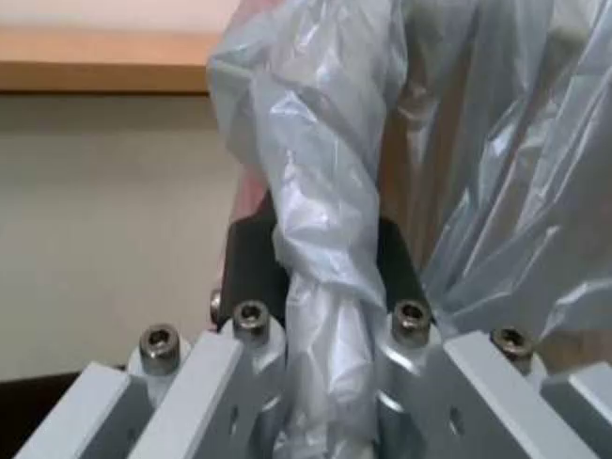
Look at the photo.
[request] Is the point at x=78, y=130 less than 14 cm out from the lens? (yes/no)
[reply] no
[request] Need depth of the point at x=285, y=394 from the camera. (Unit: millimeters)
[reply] 99 mm
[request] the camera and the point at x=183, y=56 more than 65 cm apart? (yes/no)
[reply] no
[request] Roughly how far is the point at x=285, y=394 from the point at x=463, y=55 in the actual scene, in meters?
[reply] 0.089 m
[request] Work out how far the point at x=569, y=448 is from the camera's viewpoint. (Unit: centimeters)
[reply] 7.1 cm
